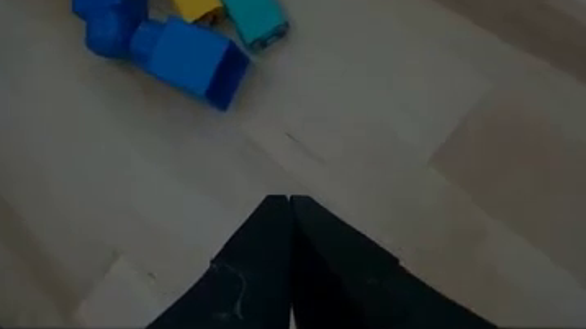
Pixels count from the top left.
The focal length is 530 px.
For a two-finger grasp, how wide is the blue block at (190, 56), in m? About 0.032 m across.
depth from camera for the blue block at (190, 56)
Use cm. Roughly 26.1 cm from the viewpoint.
